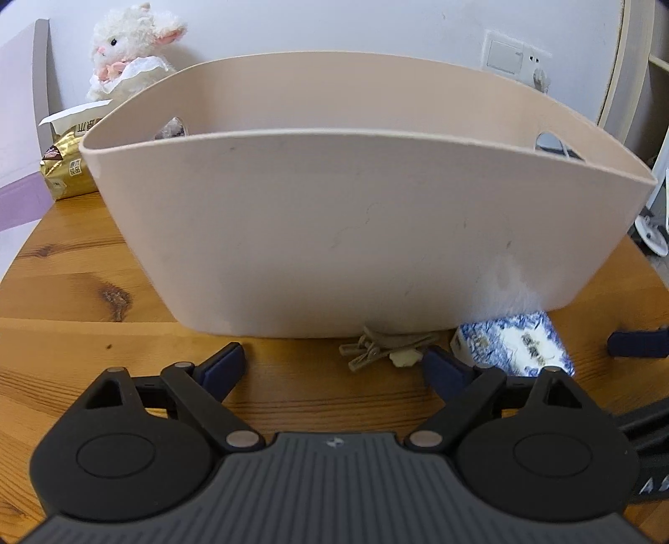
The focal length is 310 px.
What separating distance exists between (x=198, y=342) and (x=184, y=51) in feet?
1.555

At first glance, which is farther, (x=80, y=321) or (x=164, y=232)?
(x=80, y=321)

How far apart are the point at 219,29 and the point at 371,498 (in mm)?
555

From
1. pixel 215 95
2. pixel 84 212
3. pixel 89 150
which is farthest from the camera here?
pixel 84 212

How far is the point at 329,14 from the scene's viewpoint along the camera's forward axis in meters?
0.363

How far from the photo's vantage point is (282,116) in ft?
0.815

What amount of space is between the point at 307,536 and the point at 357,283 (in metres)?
0.095

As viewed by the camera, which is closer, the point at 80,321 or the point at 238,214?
the point at 238,214

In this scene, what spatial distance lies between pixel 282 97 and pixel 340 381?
0.745ft

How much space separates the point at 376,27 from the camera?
0.386 meters

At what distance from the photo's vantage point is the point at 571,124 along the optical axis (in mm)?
176

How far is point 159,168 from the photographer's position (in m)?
0.077

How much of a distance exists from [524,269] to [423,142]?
87 millimetres

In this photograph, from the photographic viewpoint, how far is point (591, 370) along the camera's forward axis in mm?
152

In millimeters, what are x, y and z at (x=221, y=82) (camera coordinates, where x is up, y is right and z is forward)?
(158, -97, 211)

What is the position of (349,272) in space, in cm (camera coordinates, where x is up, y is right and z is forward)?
(0.0, 0.4, 11.6)

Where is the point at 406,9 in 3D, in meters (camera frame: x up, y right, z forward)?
(0.426, 0.111, 0.363)

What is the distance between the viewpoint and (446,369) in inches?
4.55

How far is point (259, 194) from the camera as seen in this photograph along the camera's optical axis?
0.284ft

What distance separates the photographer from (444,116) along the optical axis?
0.257 metres

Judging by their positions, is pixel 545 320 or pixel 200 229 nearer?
pixel 200 229

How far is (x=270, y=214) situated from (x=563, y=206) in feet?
0.351

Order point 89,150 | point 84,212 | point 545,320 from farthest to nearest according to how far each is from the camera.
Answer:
point 84,212
point 545,320
point 89,150
